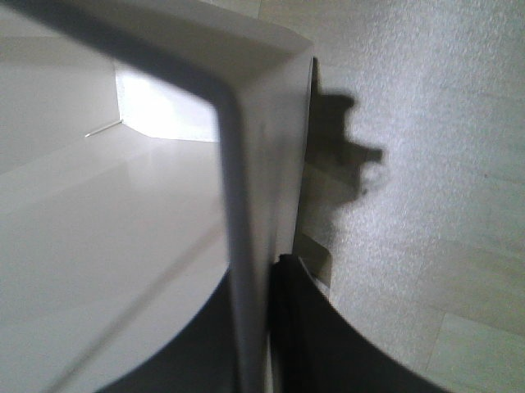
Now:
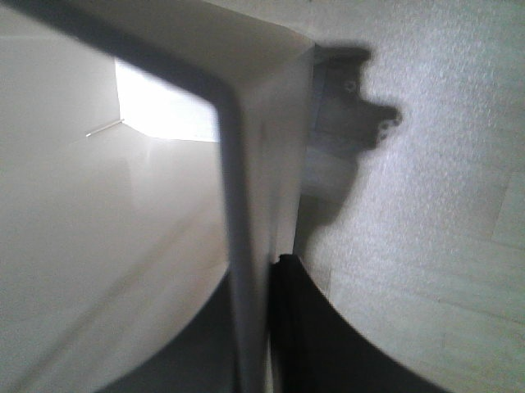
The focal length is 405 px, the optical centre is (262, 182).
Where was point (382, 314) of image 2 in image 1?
[436, 186]
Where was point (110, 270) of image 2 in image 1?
out of view
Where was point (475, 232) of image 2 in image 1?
out of view
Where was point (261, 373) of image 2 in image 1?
on the gripper
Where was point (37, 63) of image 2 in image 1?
out of view
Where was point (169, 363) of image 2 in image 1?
on the gripper
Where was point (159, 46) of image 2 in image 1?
on the gripper
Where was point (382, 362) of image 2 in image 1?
on the gripper
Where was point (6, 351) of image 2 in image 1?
out of view
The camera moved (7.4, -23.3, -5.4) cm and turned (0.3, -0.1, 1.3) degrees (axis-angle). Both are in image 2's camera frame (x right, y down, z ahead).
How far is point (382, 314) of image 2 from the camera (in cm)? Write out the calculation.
Same point in image 1: (436, 186)
Lens distortion: small
Corrected for the turn = (436, 186) rotated by (-0.3, 0.1, -1.3) degrees = (437, 184)
Parallax in y = 184 − 314 = -130 px
Pixels from centre = 184 − 182 = 2 px
Depth = (focal length × move down − pixels from centre × move ahead) / parallax = (405 × (-23.3) − 2 × (-5.4)) / (-130) = (-9436.5 − (-10.8)) / (-130) = -9425.7 / (-130) = 72.5 cm
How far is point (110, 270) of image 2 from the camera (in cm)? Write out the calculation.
Same point in image 1: out of view, so can't triangulate
Depth by eye ≈ 27.1 cm
